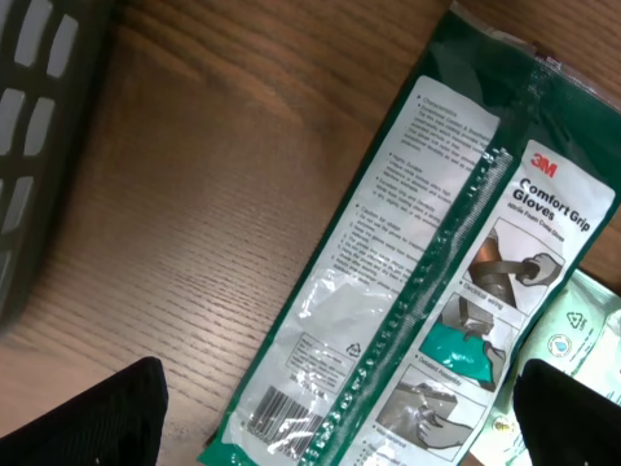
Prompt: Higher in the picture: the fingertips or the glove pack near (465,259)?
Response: the glove pack near (465,259)

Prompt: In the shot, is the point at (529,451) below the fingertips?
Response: yes

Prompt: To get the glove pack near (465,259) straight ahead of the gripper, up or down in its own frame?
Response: down

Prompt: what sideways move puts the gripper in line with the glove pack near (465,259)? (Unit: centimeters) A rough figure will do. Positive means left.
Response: -7

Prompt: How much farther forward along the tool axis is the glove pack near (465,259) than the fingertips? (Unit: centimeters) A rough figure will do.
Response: 13

